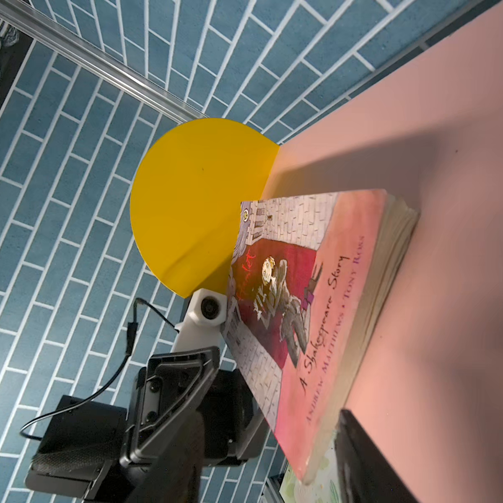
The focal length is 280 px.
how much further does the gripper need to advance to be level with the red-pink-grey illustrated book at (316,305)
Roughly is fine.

3 inches

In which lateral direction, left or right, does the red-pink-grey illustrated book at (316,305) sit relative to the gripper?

right

